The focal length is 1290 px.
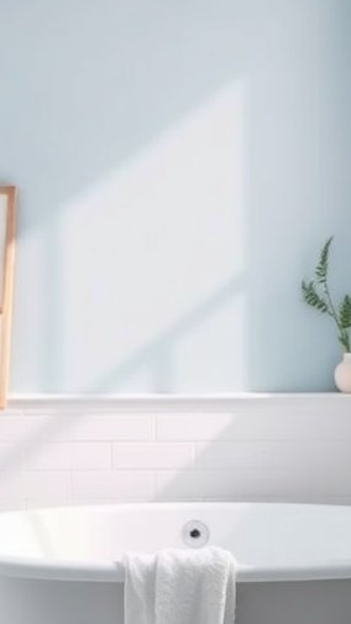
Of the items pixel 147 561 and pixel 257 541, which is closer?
pixel 147 561

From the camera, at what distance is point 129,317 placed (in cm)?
423

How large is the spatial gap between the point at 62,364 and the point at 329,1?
1.47m

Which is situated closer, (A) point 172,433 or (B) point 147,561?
(B) point 147,561

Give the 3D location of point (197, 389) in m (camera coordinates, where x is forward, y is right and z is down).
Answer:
(4.22, 0.07, 0.25)

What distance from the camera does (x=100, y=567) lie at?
2.86 meters

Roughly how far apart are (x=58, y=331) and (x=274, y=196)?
836 mm

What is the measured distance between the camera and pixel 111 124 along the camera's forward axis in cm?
424

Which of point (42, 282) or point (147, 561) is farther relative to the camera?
point (42, 282)

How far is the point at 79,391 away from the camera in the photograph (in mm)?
4212

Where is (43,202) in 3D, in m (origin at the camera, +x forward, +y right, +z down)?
(4.22, -0.43, -0.36)

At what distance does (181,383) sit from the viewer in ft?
13.8

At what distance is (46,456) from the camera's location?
414 centimetres

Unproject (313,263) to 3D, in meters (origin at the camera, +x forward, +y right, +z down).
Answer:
(4.24, 0.45, -0.16)

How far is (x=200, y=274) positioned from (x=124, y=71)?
71cm

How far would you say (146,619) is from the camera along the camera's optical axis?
9.43 ft

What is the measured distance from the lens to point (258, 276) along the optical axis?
4.24 m

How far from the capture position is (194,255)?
13.9 feet

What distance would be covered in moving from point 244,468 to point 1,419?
798mm

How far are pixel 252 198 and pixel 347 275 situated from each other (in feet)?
1.32

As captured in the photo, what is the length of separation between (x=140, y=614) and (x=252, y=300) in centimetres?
158
